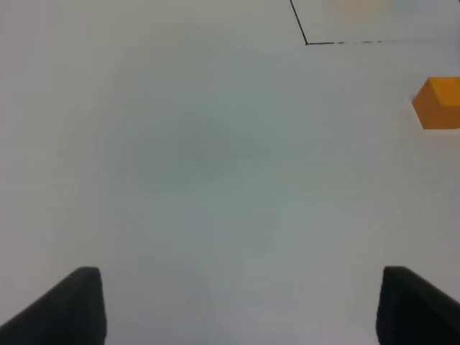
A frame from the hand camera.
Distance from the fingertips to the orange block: three hundred eighty-five millimetres.
